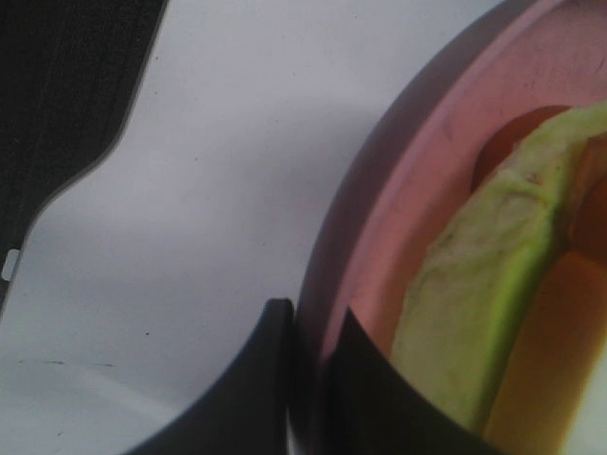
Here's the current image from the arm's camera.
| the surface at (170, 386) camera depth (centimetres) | 27.4 |
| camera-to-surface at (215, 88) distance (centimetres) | 24.2 |
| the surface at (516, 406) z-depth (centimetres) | 11.3 |
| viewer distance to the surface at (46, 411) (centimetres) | 24.6 |
